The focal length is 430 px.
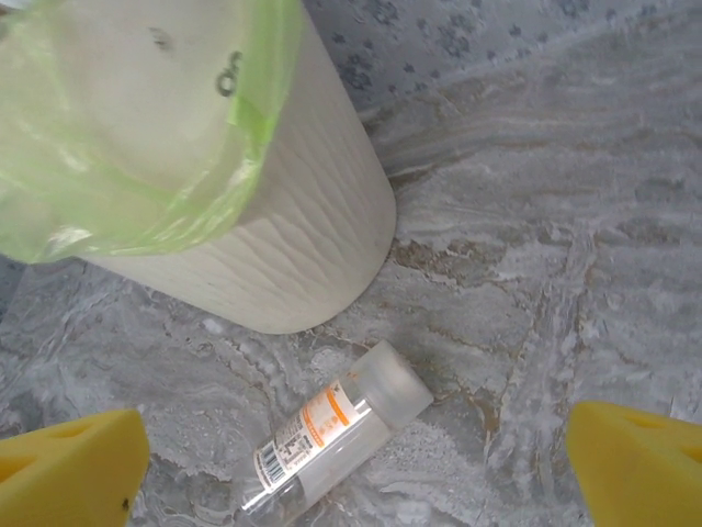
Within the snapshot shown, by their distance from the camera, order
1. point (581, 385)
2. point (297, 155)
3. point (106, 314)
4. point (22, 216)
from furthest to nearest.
point (106, 314) → point (581, 385) → point (297, 155) → point (22, 216)

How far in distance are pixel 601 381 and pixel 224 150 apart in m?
0.274

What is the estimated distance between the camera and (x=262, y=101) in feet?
0.645

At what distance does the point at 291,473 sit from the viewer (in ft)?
0.950

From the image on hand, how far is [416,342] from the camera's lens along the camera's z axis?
0.352 metres

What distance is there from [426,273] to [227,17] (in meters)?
0.253

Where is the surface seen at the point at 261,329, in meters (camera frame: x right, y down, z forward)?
(-0.084, 0.061, 0.398)

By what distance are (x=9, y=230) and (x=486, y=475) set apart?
12.17 inches

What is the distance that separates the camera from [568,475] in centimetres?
26.8

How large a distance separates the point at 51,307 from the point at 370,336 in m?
0.510

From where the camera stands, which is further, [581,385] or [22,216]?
[581,385]

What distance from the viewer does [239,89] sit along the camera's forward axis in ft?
0.629

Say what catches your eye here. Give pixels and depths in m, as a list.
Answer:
- bag (132, 132): 0.181 m

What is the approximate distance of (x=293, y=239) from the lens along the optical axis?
29.5 cm

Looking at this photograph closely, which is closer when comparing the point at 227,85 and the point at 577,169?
the point at 227,85

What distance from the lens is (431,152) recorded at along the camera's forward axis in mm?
438

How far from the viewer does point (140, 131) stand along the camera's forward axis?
0.183 m

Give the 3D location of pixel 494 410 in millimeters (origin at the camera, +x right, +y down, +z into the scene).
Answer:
(101, 104, 304)
